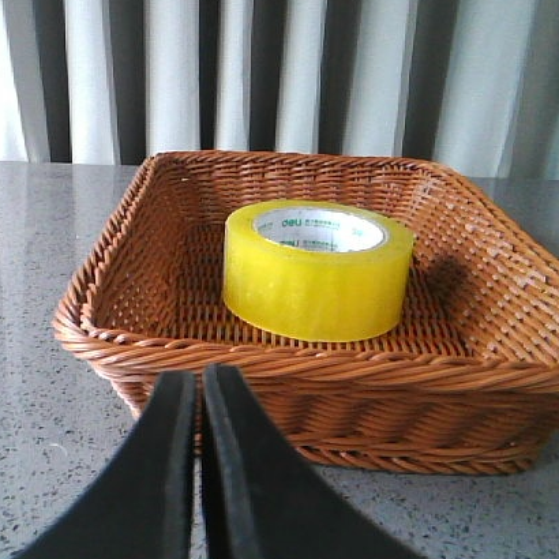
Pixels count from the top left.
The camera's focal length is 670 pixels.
the tape or the brown basket nearer camera - the brown basket
the tape est. width - 10.5 centimeters
